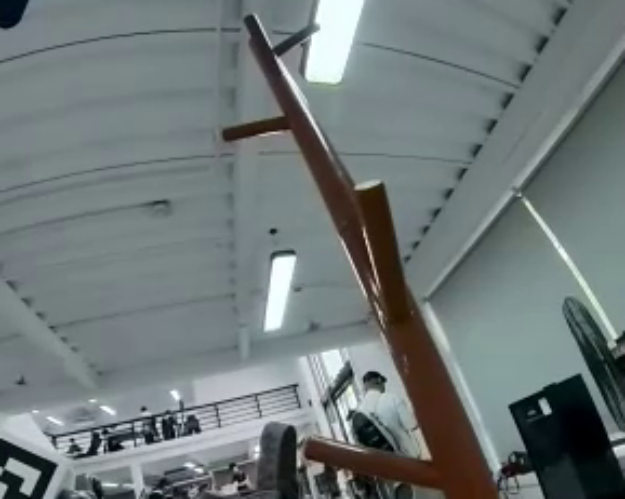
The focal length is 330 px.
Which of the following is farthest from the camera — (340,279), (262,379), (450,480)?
(262,379)

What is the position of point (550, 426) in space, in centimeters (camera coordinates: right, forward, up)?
(142.0, 143.7, -96.6)

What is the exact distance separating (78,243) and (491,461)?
161.26 inches

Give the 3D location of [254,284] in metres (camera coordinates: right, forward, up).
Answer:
(-0.553, 3.089, -0.314)

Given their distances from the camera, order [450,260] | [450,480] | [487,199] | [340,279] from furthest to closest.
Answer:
1. [340,279]
2. [450,260]
3. [487,199]
4. [450,480]

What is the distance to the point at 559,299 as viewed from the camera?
216.0 centimetres

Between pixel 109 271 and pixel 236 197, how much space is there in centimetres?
122.2

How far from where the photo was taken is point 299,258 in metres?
3.077

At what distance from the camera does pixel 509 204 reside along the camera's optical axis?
2.652m

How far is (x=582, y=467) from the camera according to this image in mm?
1214

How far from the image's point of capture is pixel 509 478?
6.974 ft

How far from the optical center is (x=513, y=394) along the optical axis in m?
2.468

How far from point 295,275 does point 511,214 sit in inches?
81.92

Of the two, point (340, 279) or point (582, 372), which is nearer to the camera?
point (582, 372)

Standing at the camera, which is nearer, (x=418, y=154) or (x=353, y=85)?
(x=353, y=85)

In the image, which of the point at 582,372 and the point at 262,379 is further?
the point at 262,379

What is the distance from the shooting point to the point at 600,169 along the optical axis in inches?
73.72

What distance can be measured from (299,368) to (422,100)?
3.315m

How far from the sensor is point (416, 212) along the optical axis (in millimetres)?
3050

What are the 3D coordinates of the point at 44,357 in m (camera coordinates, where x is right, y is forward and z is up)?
(-2.920, 2.886, -0.959)

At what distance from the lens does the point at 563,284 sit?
2137 mm

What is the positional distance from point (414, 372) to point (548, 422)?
2.038 m

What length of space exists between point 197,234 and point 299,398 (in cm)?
259.5
